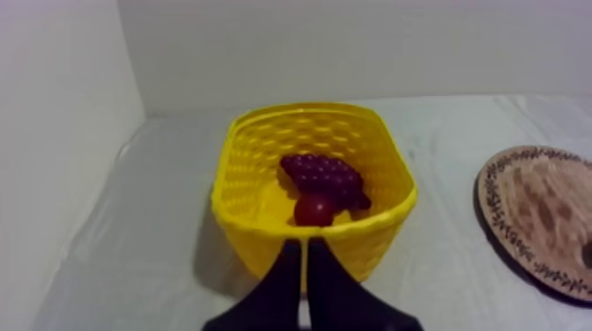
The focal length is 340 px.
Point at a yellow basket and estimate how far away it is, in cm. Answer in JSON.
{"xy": [340, 130], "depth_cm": 43.3}
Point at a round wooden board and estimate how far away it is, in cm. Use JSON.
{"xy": [533, 184], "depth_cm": 39.8}
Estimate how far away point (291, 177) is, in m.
0.429
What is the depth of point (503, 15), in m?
0.557
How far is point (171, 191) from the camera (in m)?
0.487
